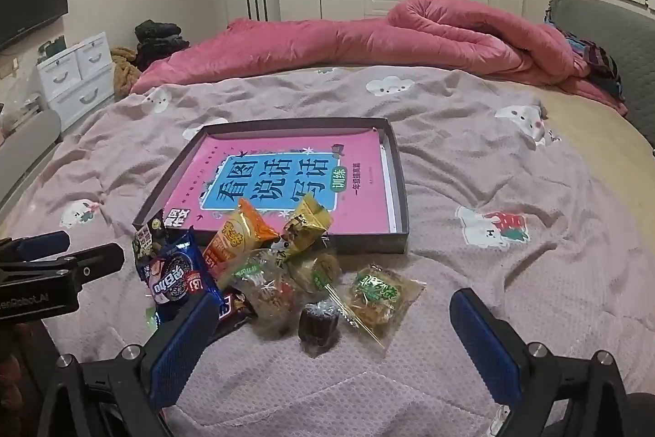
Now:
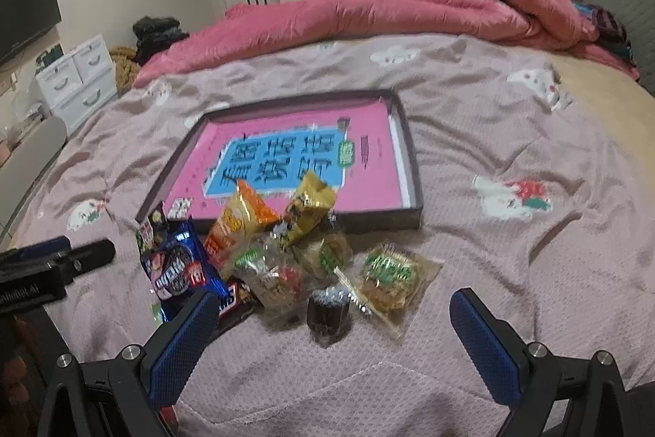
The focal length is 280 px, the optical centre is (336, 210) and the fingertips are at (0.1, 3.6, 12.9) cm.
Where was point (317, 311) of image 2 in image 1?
[309, 322]
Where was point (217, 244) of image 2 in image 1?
[216, 256]
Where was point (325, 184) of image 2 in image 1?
[322, 207]
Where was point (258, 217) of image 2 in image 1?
[257, 233]
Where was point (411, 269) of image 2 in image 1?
[396, 288]
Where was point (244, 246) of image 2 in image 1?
[243, 260]
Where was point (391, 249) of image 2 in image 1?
[378, 271]
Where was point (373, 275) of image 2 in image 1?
[361, 292]
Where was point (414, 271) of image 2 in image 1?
[398, 291]
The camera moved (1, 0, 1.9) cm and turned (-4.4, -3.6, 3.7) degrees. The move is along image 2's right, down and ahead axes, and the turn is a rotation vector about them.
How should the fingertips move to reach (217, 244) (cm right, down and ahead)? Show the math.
Match in image 1: (216, 256)
Lens distortion: small
With the camera's turn undone = (216, 256) rotated by (4.4, 3.6, -3.7) degrees = (240, 240)
Shift in x = 240 - 217 = 23 px
Pixels from centre = 240 - 336 = -96 px
Depth = (focal length * move right - pixels from centre * move ahead) / shift = (280 * 1 - (-96) * 1.9) / 23 = (280 - (-182.4)) / 23 = 462.4 / 23 = 20.1 cm
Right of the camera ~ -9.1 cm
Down from the camera ~ 2.7 cm
Offset = (right, down, depth) - fingertips = (-9.1, 2.7, 20.1) - (0.1, 3.6, 12.9) = (-9.2, -0.9, 7.2) cm
Would closing now pinch that exact spot? no
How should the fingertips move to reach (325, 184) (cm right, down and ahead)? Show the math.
Match in image 1: (322, 207)
Lens distortion: small
With the camera's turn undone = (322, 207) rotated by (4.4, 3.6, -3.7) degrees = (339, 186)
Shift in x = 339 - 325 = 14 px
Pixels from centre = 339 - 336 = 3 px
Depth = (focal length * move right - pixels from centre * move ahead) / shift = (280 * 1 - 3 * 1.9) / 14 = (280 - 5.7) / 14 = 274.3 / 14 = 19.6 cm
Right of the camera = (x - centre x) * depth / focal length = (325 - 336) * 19.6 / 280 = -0.8 cm
Down from the camera = (y - centre y) * depth / focal length = (184 - 210) * 19.6 / 280 = -1.8 cm
Offset = (right, down, depth) - fingertips = (-0.8, -1.8, 19.6) - (0.1, 3.6, 12.9) = (-0.9, -5.4, 6.7) cm
Would closing now pinch that exact spot? no
